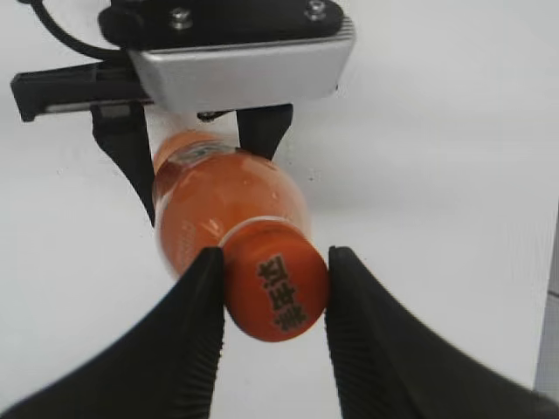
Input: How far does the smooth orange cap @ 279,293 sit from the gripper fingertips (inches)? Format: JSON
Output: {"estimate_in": 0.5}
